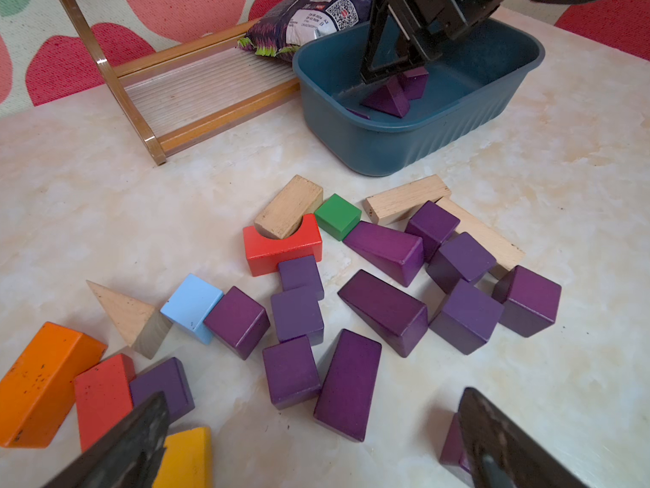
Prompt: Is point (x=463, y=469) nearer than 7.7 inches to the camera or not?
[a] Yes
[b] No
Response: a

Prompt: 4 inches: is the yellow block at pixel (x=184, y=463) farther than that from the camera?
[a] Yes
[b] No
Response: a

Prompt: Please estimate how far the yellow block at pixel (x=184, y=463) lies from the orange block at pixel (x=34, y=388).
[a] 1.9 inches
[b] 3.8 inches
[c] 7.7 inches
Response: b

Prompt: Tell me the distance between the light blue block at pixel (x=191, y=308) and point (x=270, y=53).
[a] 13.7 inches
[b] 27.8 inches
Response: a

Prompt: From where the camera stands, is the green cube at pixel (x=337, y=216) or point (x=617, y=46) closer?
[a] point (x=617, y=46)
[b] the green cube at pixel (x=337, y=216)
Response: b

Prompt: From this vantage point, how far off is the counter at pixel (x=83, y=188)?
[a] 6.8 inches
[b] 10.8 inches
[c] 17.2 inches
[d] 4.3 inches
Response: b

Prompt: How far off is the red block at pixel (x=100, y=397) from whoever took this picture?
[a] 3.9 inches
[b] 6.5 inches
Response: b

